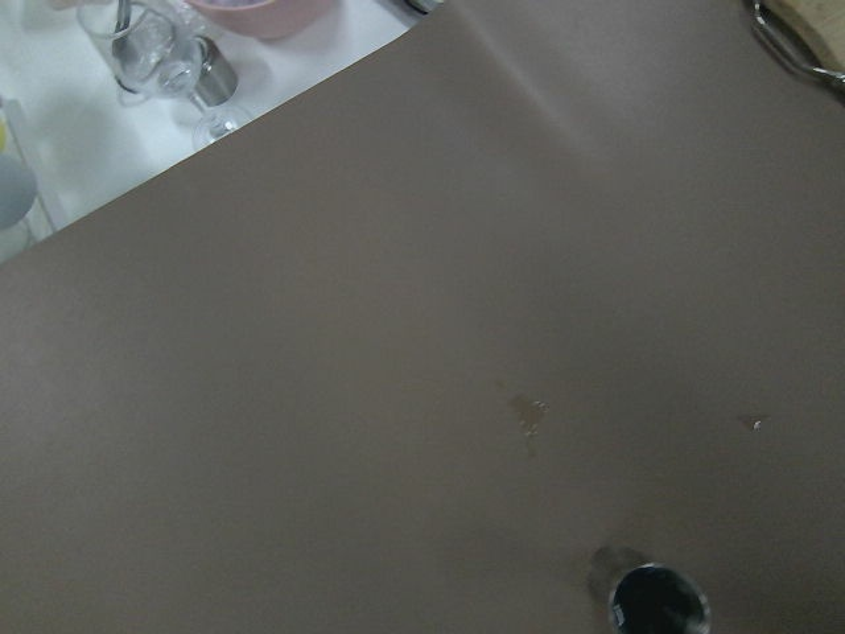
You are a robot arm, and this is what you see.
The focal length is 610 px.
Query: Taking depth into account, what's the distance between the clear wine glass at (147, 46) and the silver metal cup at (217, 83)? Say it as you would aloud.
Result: fifteen centimetres
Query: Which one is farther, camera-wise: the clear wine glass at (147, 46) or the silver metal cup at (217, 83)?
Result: the silver metal cup
